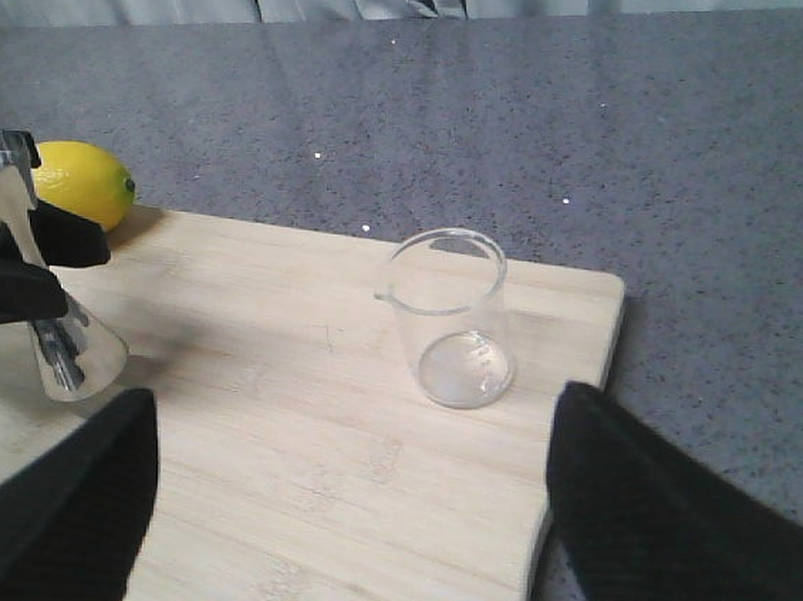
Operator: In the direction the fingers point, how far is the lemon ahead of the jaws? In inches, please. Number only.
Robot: 11.8
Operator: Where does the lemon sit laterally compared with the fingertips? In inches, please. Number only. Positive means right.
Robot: -6.4
